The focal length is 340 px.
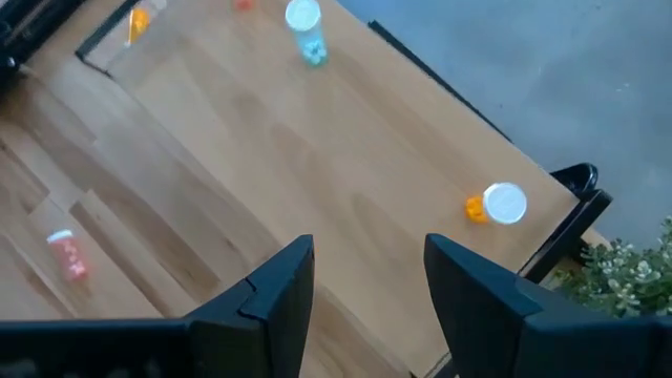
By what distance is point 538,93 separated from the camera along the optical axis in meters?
1.25

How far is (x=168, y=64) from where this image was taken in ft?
1.07

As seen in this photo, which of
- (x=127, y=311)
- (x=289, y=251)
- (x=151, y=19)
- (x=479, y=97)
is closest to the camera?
(x=289, y=251)

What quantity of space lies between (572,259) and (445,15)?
125.2 centimetres

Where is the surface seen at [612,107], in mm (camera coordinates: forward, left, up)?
(1224, -974, 298)

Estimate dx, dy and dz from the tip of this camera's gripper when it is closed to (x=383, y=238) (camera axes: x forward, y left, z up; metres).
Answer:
(0.180, -0.024, -0.023)

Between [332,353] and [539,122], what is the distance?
117.0cm

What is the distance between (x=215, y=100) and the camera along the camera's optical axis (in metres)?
0.32

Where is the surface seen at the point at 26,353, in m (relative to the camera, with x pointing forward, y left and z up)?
(0.036, 0.033, -0.017)

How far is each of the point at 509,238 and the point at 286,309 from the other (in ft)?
0.85

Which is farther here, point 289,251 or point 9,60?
point 9,60

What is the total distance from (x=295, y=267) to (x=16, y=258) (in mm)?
591

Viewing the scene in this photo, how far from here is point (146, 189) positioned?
467 mm

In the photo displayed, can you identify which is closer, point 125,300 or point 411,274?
point 411,274

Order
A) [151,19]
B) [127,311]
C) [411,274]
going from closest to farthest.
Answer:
[411,274] → [151,19] → [127,311]

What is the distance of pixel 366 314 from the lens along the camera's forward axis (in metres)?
0.28

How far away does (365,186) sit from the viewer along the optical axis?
0.973 feet

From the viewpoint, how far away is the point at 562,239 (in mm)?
247

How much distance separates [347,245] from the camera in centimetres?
29.1

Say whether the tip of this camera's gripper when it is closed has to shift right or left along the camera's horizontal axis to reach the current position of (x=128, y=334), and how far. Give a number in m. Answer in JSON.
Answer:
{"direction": "left", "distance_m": 0.033}

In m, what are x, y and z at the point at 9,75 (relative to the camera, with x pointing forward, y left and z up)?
(0.491, 0.481, 0.166)

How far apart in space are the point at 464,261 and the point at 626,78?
5.207 ft

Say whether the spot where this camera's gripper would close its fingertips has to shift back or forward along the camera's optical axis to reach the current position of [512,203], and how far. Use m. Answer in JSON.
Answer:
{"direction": "forward", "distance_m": 0.126}

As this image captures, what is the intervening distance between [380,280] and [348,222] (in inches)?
2.20

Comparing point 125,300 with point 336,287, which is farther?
point 125,300

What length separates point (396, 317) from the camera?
0.28 meters

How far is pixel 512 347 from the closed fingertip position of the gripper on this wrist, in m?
0.05
